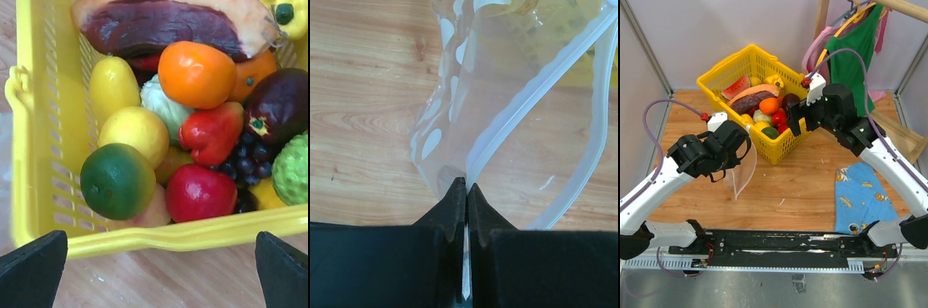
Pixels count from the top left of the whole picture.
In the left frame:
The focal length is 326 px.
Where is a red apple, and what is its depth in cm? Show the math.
Position in the image: (200, 192)
Edges: (165, 196), (236, 186)
Apparent size = √((236 − 165)² + (196 − 186)²) = 72 px
True size ≈ 8.1 cm
Distance = focal length × true size ÷ apparent size = 326 × 8.1 ÷ 72 = 36.7 cm
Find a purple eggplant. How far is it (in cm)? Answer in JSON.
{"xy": [284, 104], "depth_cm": 31.9}
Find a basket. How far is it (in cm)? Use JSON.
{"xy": [243, 229], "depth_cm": 22.0}
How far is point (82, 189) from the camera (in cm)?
31.9
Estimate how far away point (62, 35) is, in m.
0.364
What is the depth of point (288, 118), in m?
0.321
